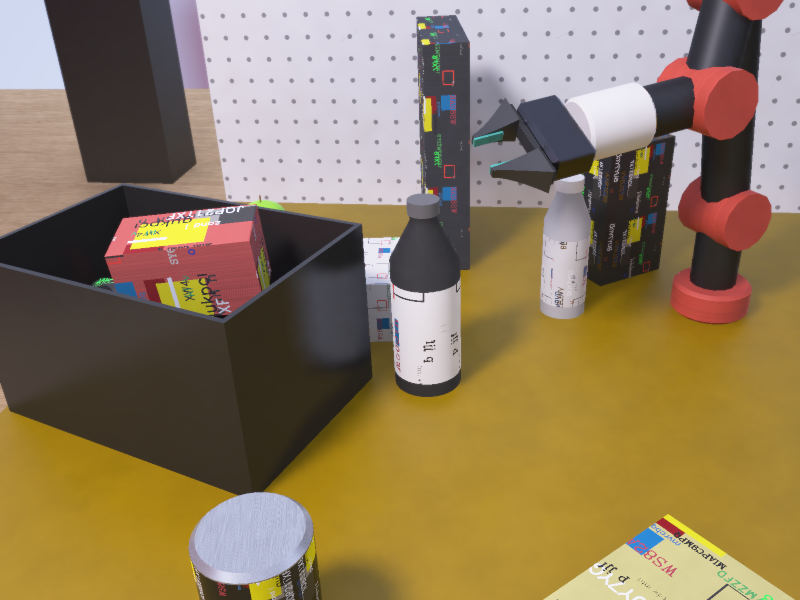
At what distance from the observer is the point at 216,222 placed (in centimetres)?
69.4

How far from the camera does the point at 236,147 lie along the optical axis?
132.2cm

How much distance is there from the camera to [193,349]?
1.975 feet

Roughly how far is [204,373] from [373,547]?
0.186m

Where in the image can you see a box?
(446,123)

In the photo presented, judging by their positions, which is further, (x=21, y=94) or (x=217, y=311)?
(x=21, y=94)

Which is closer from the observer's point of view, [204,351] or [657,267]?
[204,351]

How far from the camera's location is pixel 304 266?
0.654 meters

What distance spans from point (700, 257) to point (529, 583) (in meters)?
0.454

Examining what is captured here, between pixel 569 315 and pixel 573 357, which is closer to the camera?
pixel 573 357

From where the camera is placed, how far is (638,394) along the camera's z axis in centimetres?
76.2

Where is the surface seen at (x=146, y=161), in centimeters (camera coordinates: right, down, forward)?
(-118.7, -64.9, 369.3)

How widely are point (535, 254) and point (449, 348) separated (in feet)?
1.117

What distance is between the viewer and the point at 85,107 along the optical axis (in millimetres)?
3612

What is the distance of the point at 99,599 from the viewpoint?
56.9 cm

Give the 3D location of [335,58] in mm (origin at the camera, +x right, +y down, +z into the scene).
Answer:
(-100, -375, 1226)

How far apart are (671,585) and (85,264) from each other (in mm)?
632

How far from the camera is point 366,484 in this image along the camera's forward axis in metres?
0.665
